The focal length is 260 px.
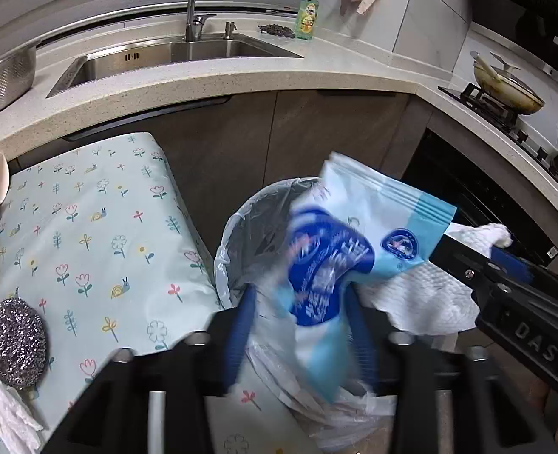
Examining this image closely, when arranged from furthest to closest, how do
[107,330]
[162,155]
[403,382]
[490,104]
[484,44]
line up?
1. [484,44]
2. [490,104]
3. [162,155]
4. [107,330]
5. [403,382]

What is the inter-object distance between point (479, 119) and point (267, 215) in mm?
710

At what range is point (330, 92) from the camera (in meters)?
0.534

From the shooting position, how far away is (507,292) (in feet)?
0.222

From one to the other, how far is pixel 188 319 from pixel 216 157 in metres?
0.396

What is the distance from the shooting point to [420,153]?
2.485 ft

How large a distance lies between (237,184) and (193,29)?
54.1 centimetres

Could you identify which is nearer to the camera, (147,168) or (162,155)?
(147,168)

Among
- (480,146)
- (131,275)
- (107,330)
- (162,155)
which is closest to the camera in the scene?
(107,330)

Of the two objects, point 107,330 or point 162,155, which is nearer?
point 107,330

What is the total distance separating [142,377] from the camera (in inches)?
2.67

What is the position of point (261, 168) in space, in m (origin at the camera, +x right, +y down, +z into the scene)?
(-0.042, -0.136, 0.601)

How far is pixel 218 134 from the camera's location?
1.543ft

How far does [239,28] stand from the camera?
0.767 meters

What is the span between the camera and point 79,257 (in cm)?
19.3

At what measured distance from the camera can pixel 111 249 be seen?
0.206 metres

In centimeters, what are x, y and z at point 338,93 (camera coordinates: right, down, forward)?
(13.5, -31.3, 54.7)

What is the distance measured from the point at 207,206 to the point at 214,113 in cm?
22.6

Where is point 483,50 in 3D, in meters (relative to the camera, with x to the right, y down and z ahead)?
(0.946, -0.836, 0.729)

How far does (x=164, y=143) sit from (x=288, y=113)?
26.5cm

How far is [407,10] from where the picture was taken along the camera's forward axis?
55.4cm

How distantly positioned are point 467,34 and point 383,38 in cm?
62.3

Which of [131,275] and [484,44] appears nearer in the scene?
[131,275]
